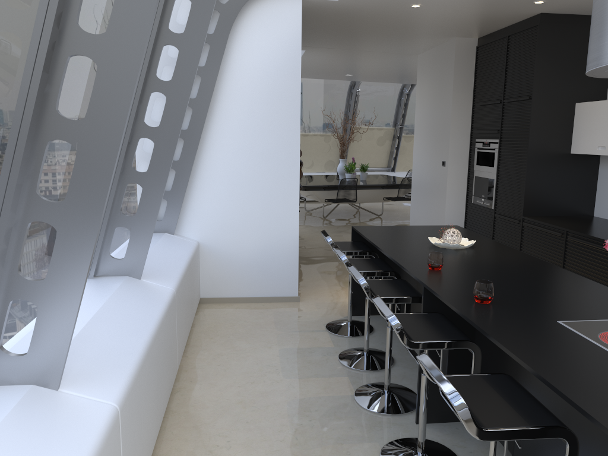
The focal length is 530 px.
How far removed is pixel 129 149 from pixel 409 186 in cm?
755

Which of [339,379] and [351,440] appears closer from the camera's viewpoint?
[351,440]

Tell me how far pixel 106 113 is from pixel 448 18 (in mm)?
4707

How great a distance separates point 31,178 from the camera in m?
1.83

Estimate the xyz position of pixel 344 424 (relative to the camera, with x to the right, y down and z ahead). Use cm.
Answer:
(24, 115, 308)

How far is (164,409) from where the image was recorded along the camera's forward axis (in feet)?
10.0

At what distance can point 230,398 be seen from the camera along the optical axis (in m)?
3.36

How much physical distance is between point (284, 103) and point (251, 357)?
239cm

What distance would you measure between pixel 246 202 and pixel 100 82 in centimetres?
334

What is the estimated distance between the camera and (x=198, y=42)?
3.26 metres

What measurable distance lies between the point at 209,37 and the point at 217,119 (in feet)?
2.40

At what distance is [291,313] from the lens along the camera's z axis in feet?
16.3

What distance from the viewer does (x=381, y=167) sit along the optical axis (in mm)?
14444

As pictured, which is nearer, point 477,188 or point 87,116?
point 87,116

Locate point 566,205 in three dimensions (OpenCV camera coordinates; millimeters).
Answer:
(2794, -244, 5611)

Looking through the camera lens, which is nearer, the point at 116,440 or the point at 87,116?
the point at 87,116

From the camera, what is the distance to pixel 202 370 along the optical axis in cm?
376

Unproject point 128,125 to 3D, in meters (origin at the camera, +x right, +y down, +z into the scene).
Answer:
(-1.08, -0.63, 3.25)

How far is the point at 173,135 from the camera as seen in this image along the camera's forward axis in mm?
3336

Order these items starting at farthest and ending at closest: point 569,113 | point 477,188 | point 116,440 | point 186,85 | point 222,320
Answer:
point 477,188 > point 569,113 > point 222,320 > point 186,85 > point 116,440

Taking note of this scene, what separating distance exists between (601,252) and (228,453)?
3.44m

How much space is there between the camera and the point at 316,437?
2.93 metres

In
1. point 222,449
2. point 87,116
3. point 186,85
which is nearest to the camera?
point 87,116
